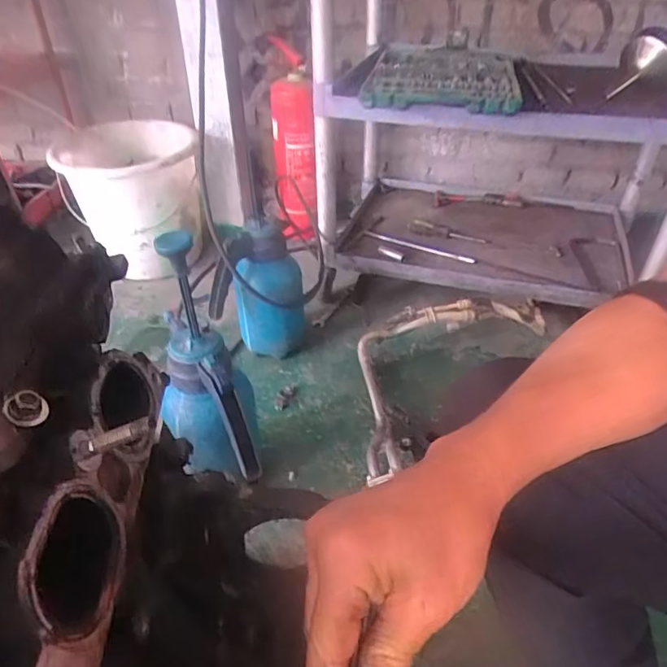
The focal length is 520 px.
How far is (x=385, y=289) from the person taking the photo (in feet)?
3.848

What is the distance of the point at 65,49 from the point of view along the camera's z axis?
4.116ft

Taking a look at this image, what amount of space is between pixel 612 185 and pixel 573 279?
0.526 m

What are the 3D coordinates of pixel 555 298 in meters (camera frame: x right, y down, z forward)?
(0.451, -0.070, 1.060)

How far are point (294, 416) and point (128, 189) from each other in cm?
58.9

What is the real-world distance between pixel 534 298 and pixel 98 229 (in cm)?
97.4

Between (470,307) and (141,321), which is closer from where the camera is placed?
(470,307)

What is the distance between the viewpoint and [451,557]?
23.3 cm

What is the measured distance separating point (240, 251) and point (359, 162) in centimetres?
88.5

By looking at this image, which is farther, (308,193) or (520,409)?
(308,193)

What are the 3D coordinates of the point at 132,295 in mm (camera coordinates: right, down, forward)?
(-484, -91, 1257)

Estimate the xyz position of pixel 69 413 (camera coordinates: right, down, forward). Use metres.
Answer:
(-0.122, 0.037, 0.241)

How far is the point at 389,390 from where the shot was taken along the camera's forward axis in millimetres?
996

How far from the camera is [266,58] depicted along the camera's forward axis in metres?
1.322

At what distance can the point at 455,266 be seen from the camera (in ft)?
3.745

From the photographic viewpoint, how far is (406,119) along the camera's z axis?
3.074 ft

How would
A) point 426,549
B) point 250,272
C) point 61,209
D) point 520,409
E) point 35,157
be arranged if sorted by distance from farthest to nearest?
point 35,157 > point 61,209 > point 250,272 > point 520,409 > point 426,549

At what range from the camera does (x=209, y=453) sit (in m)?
0.734

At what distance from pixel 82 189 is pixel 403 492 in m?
1.088

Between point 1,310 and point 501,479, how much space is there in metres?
0.251

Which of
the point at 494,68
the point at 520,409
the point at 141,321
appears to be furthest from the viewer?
the point at 141,321

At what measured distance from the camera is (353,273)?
1224 mm
